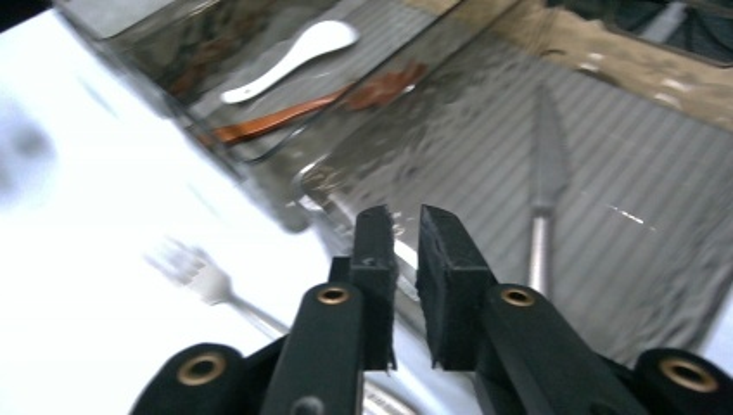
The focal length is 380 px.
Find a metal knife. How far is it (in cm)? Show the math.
Position in the image: (545, 173)
Endpoints: (531, 191), (560, 192)
Size in pixels = √((560 − 531)² + (192 − 191)²) = 29 px
True size ≈ 1.8 cm
Distance from the camera = focal length × true size / size in pixels = 380 × 1.8 / 29 = 23.6 cm
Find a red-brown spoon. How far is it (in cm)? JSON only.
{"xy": [370, 92], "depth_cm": 21.3}
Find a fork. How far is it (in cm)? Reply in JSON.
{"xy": [194, 267], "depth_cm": 24.2}
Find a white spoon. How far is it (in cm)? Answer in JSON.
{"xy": [294, 56], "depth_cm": 32.6}
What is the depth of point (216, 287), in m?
0.23
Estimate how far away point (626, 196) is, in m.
0.23
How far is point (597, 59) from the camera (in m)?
0.28
